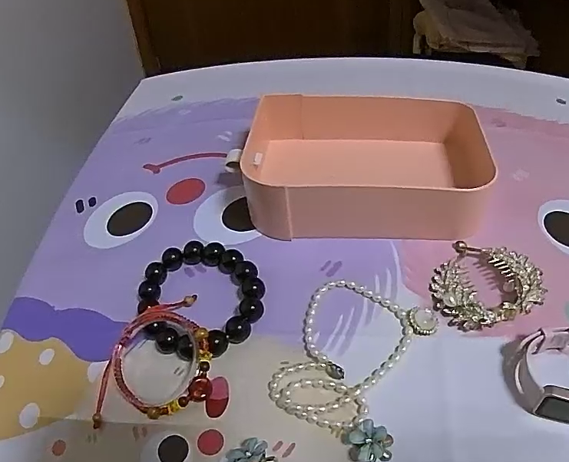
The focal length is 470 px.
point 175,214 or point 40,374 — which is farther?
point 175,214

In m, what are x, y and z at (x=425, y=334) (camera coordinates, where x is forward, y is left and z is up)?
(0.264, -0.083, -0.059)

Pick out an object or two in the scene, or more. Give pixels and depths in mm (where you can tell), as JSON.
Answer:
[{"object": "gold leaf brooch", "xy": [487, 289], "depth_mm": 284}, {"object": "pearl necklace", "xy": [348, 341]}, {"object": "pink tray", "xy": [368, 196], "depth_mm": 295}, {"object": "pink smart watch", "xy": [568, 377]}, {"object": "dark bead bracelet", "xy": [202, 298]}, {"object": "red cord bracelet", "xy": [160, 373]}]

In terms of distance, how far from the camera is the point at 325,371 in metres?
0.255

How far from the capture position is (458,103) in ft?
1.230

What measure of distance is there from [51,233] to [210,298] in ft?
0.598

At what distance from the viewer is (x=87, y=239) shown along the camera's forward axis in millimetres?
368

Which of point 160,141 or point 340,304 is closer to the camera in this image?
point 340,304

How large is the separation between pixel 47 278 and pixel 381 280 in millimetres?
255

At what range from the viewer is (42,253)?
14.39 inches

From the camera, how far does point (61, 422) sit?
0.250 metres

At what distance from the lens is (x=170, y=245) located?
0.346 meters

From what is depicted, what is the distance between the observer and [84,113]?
4.149 ft

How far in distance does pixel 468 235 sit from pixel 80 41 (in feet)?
4.186

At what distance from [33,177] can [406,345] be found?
41.45 inches

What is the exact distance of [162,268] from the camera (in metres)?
0.317

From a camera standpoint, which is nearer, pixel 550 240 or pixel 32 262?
pixel 550 240

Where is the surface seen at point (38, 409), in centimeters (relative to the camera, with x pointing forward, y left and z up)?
(25.8, 16.1, -10.1)
